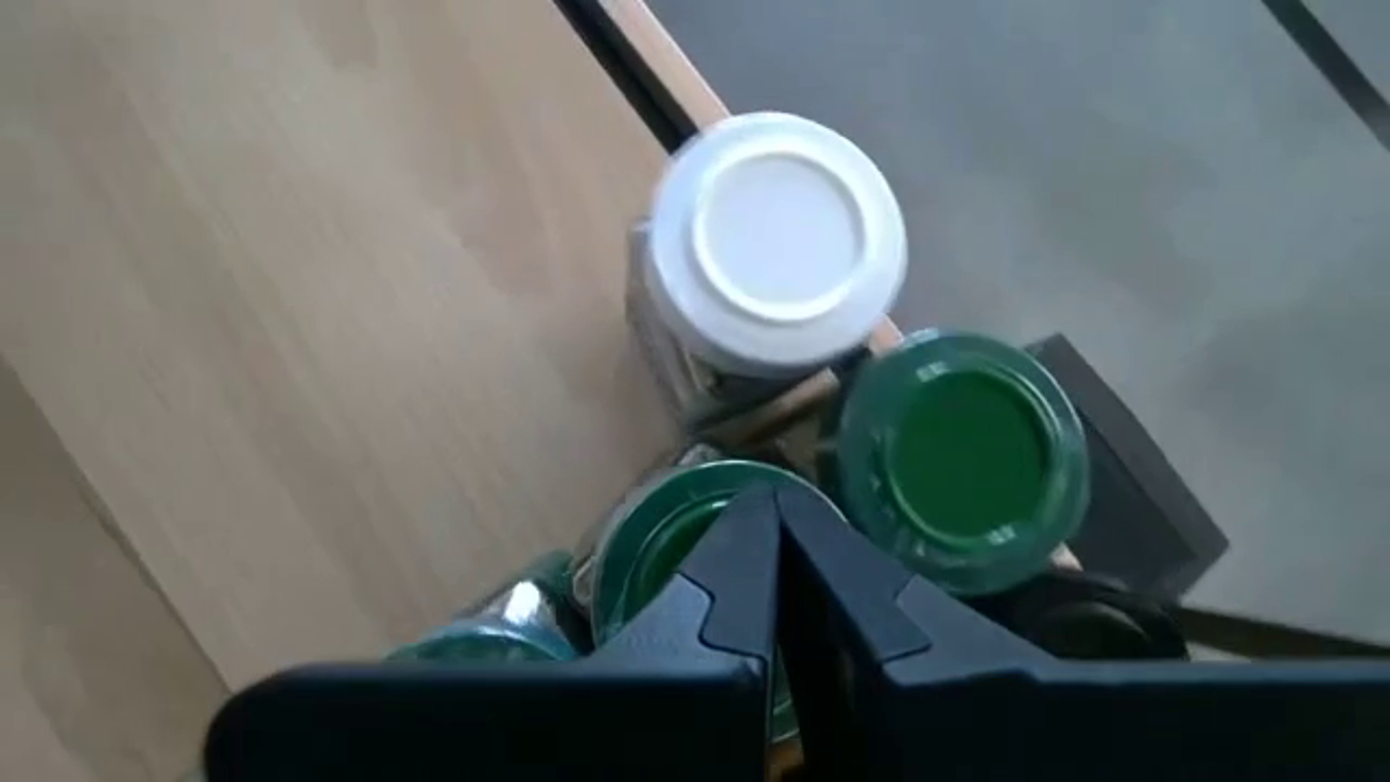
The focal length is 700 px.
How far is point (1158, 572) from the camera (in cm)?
59.2
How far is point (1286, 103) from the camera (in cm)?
129.5
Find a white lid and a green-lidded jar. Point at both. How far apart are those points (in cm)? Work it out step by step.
White lid: at (774, 229), depth ≈ 11.8 cm
Green-lidded jar: at (952, 468), depth ≈ 11.6 cm
Offset in the image plane ≈ 5.0 cm
Depth offset = 11.8 - 11.6 = 0.2 cm
Straight-line distance = √(offset in the image plane² + depth offset²) = √(5.0² + 0.2²) = 5.0 cm
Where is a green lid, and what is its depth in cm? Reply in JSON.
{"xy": [674, 509], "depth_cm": 11.1}
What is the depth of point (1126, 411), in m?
0.61
